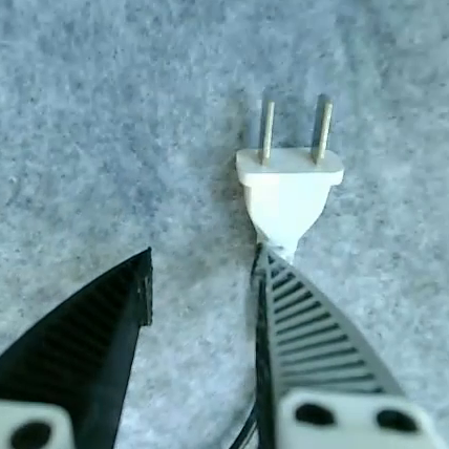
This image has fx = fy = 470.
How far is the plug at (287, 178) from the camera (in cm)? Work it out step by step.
Physical size: about 2.4 cm
Opposite edges: (243, 187), (343, 168)
Size in the image = sqrt((343 - 243)^2 + (187 - 168)^2) = 102 px
Depth = focal length * physical size / size in the image = 470 * 2.4 / 102 = 11.1 cm
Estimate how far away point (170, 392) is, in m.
0.155
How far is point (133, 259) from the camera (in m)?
0.123
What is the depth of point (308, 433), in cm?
7.1
